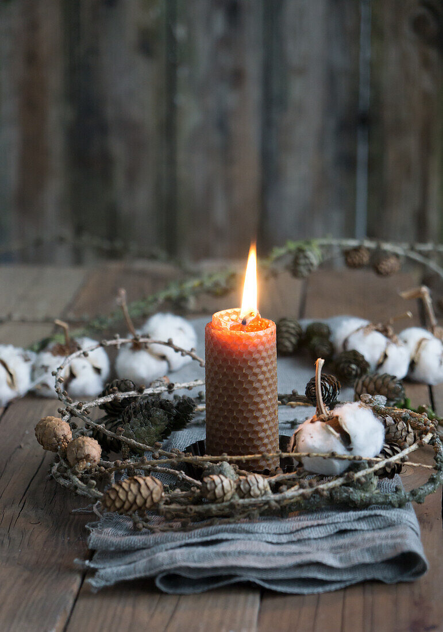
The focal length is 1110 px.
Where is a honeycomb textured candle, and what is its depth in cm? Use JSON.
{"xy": [241, 389], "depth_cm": 62.8}
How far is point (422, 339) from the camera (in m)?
0.828
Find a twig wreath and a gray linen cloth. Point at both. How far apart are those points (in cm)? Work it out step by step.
Twig wreath: pixel (222, 473), depth ≈ 59.5 cm
Gray linen cloth: pixel (264, 539), depth ≈ 58.4 cm
Difference in the image plane ≈ 4.0 cm
Depth difference = 59.5 - 58.4 = 1.1 cm
Total distance = √(difference in the image plane² + depth difference²) = √(4.0² + 1.1²) = 4.1 cm
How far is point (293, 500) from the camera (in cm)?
58.7
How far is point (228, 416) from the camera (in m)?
0.633
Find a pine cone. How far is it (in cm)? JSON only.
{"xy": [155, 417], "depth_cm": 67.9}
